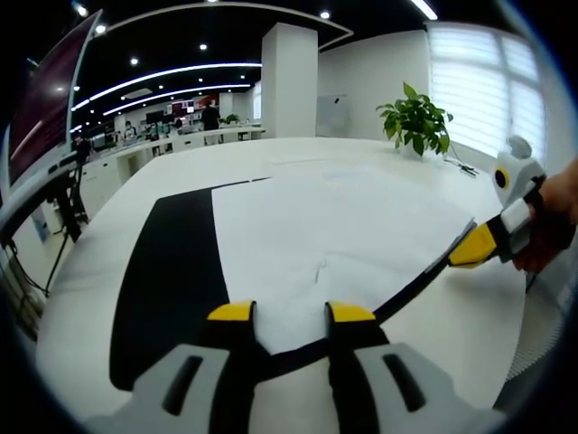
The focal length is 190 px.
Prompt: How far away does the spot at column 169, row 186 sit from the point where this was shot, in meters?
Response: 0.347 m, roughly.

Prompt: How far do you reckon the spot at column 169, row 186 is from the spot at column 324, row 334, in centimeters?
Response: I'd say 40.1 cm.

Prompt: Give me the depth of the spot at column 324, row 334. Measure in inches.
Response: Maybe 4.0 in.

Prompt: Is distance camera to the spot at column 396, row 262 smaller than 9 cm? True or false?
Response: false

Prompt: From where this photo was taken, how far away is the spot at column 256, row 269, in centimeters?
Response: The spot at column 256, row 269 sits about 15.1 cm away.

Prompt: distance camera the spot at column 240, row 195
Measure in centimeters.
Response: Close to 28.4 cm.

